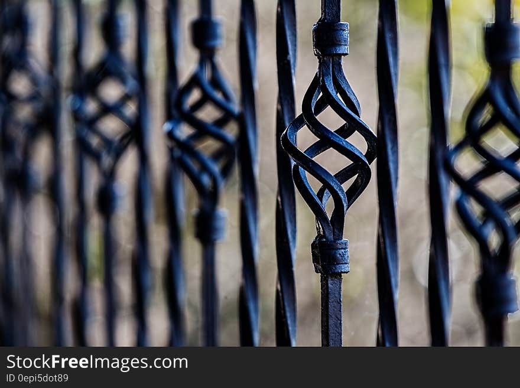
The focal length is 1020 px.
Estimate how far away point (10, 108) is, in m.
1.063
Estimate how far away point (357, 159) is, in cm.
62.0
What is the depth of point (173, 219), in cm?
82.4
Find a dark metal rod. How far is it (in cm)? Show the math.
Pixel: (109, 279)
Edge pixels: (108, 213), (110, 345)
Span in the image = sqrt((110 - 108)^2 + (345 - 213)^2) = 132 px
Physical span: about 12.0 cm
Distance from the camera = focal length * physical span / span in the image = 1020 * 12.0 / 132 = 92.7 cm
